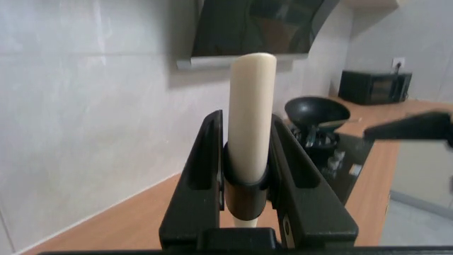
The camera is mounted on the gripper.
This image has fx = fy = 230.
width (the microwave seen at column 374, row 86) (metres): 0.20
the microwave seen at column 374, row 86 compared to the black wok seen at column 316, row 112, nearer: black wok
estimated 3D distance, the black wok seen at column 316, row 112 to the microwave seen at column 374, row 86 (metres): 0.72
